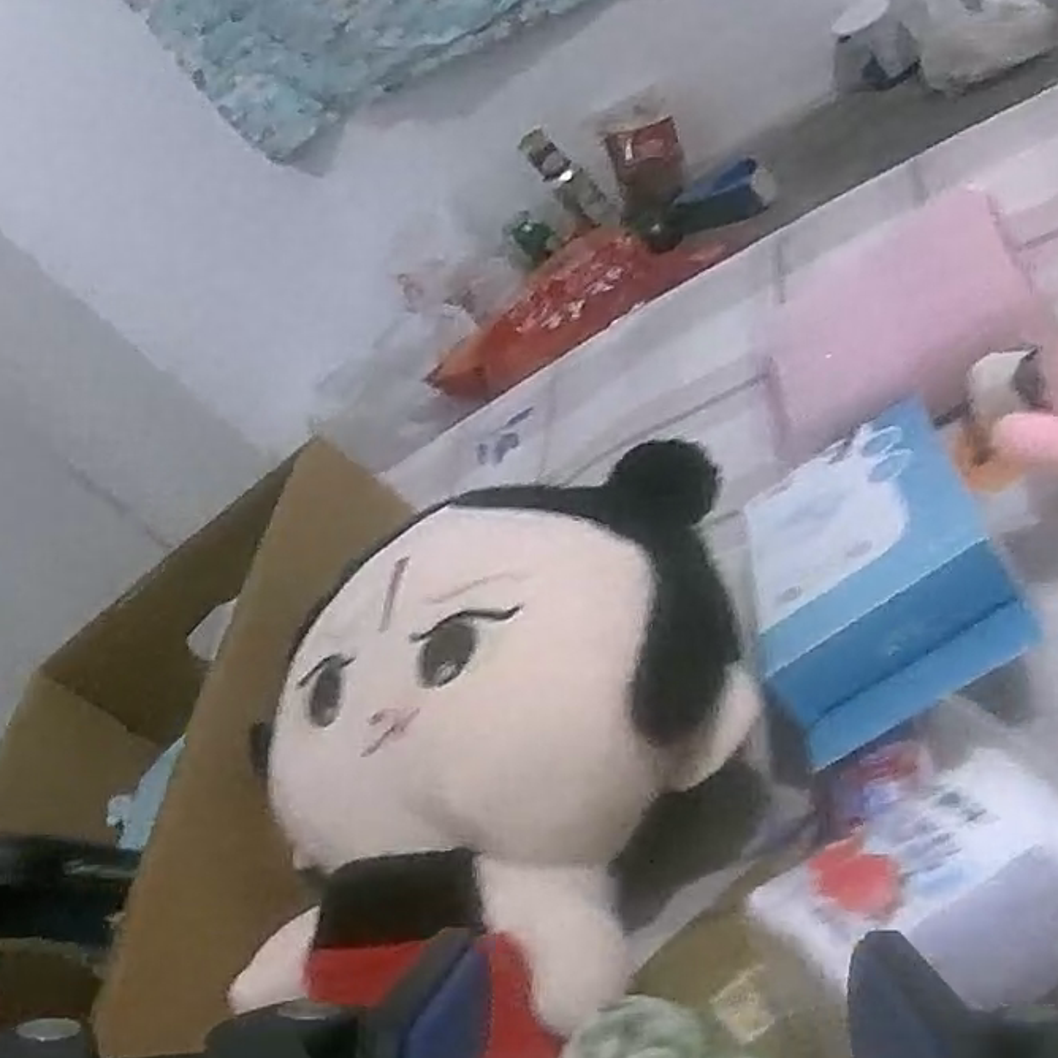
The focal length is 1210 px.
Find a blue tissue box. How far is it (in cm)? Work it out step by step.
Location: (887, 585)
Endpoints: (757, 647), (983, 516)
Apparent size = sqrt((983 - 757)^2 + (647 - 516)^2) = 261 px
Physical size ≈ 7.2 cm
Distance from the camera = focal length * physical size / apparent size = 1210 * 7.2 / 261 = 33.4 cm
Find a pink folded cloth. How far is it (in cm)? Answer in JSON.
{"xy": [887, 331], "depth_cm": 39.6}
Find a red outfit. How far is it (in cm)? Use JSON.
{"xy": [525, 1025], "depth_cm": 28.2}
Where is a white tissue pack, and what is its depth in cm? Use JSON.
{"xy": [951, 870], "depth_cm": 22.7}
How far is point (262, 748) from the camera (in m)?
0.372
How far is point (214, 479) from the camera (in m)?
1.558
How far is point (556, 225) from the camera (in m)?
1.726
